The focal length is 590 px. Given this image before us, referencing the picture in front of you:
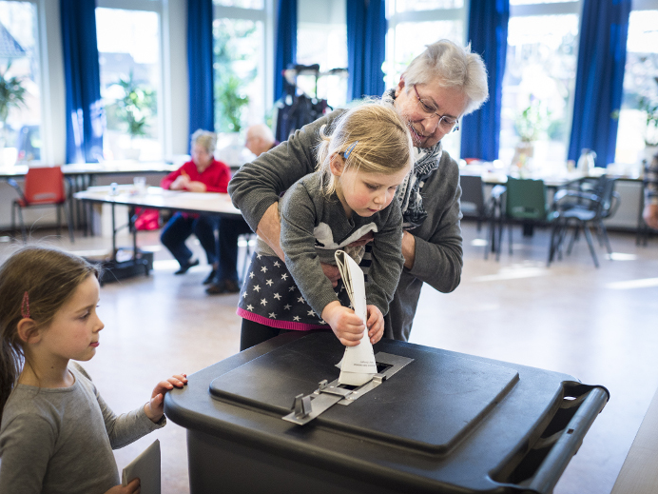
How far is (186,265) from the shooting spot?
16.3 feet

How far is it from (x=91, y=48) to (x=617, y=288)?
6039 millimetres

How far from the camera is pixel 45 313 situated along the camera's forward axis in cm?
106

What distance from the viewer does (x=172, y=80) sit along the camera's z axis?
7.72m

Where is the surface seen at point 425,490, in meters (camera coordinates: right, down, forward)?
(0.12, 0.30, 0.74)

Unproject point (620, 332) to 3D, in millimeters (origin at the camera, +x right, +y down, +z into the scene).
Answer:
(1799, 528, 3651)

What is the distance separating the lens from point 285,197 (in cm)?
120

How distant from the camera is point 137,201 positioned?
435 centimetres

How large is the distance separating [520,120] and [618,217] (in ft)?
5.82

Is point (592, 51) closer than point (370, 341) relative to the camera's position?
No

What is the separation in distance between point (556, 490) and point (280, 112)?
493cm

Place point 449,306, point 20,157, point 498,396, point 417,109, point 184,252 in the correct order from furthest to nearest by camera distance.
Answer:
point 20,157
point 184,252
point 449,306
point 417,109
point 498,396

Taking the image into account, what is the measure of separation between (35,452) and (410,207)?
87 centimetres

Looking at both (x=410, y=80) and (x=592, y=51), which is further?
(x=592, y=51)

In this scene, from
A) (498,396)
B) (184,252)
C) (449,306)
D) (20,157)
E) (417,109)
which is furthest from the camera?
(20,157)

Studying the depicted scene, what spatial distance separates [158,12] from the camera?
7.57 m

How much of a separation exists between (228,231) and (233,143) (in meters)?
3.70

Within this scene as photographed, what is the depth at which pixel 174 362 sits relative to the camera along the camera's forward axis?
3045 mm

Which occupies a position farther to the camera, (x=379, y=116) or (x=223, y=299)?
(x=223, y=299)

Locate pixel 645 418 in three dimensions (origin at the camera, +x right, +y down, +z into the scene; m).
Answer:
(0.70, 0.38, 1.32)

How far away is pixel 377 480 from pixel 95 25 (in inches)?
285

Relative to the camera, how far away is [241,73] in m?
8.26

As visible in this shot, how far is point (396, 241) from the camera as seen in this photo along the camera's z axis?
122 cm
